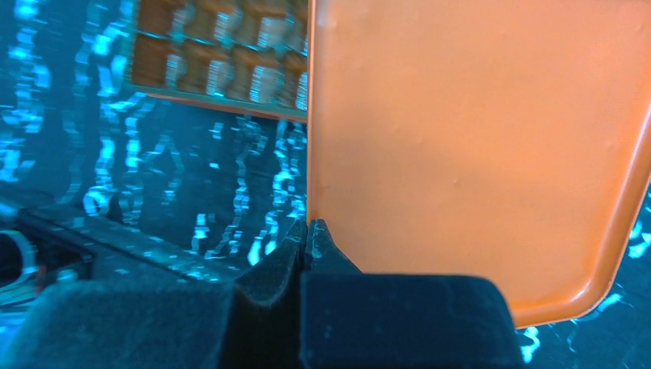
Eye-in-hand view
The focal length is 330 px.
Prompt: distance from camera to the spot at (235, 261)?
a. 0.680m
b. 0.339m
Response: b

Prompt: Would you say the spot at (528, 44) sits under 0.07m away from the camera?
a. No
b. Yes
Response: a

